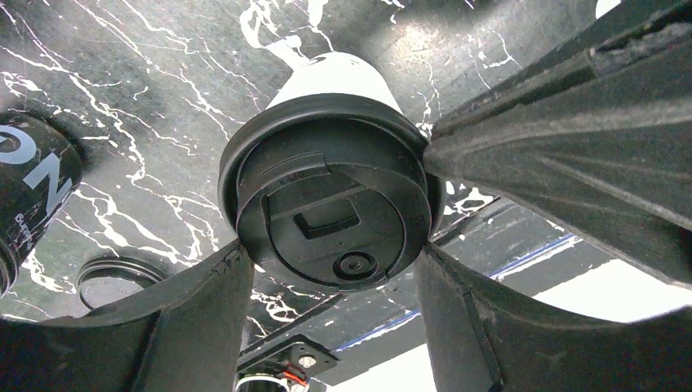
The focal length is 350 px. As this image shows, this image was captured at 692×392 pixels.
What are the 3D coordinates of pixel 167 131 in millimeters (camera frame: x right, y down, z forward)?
(-117, -47, 239)

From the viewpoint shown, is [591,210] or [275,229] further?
[275,229]

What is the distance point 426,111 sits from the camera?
0.760ft

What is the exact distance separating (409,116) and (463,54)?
0.049 meters

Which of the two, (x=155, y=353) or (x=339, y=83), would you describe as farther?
(x=339, y=83)

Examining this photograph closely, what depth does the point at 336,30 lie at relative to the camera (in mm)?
201

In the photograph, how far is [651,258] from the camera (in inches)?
3.56

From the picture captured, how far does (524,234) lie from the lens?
30.3 centimetres

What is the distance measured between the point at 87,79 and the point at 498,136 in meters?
0.242

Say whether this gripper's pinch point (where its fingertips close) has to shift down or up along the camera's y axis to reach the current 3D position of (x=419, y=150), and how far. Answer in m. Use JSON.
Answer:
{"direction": "up", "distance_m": 0.034}

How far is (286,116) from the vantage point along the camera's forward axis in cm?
11.1

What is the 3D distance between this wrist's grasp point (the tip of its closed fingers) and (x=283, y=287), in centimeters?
20.8

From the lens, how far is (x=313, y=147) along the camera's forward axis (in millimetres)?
108

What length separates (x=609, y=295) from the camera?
1.143 ft

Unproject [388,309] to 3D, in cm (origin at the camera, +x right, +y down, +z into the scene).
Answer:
(5.1, 11.5, 36.7)

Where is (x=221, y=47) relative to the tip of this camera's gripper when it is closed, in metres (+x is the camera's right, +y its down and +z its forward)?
(-0.067, -0.107, 0.057)

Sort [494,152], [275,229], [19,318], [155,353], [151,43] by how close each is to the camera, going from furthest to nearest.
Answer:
[19,318] → [151,43] → [275,229] → [494,152] → [155,353]

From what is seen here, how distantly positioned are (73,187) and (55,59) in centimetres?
8.1

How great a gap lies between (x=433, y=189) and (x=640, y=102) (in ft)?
0.233

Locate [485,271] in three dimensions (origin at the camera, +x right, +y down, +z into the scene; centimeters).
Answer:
(13.7, 6.8, 33.1)

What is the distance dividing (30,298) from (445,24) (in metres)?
0.446

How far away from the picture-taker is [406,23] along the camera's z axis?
199 mm

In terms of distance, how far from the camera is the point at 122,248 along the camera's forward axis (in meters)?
0.307

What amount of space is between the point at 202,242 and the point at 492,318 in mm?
277

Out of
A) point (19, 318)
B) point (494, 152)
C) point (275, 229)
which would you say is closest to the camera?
point (494, 152)

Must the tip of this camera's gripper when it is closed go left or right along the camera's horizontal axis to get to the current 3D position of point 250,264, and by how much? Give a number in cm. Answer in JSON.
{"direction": "left", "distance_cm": 3.1}

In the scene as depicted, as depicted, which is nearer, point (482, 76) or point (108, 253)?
point (482, 76)
